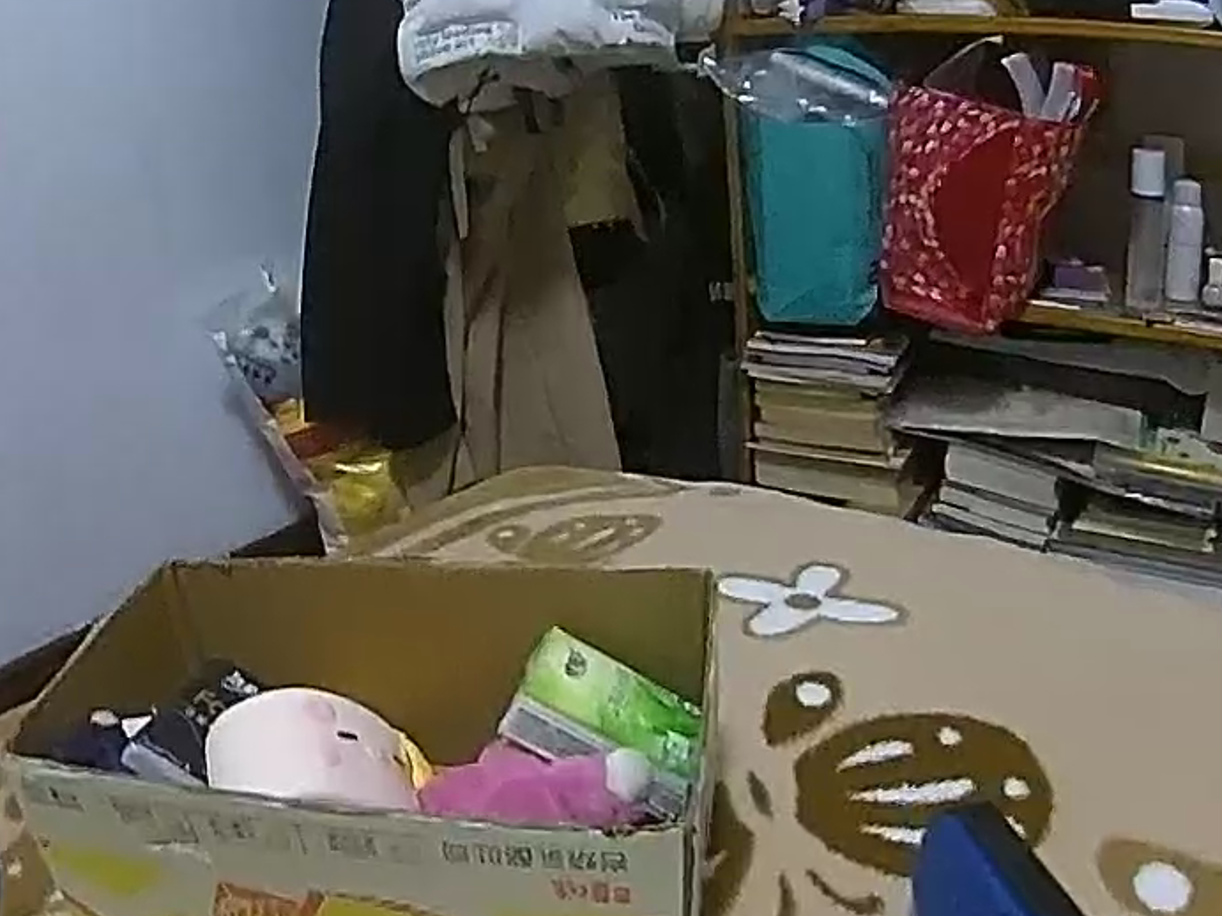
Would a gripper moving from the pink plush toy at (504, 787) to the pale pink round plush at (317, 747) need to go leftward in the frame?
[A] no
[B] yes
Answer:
[B] yes
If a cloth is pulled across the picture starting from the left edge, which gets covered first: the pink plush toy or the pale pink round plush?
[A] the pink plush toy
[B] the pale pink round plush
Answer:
[B] the pale pink round plush
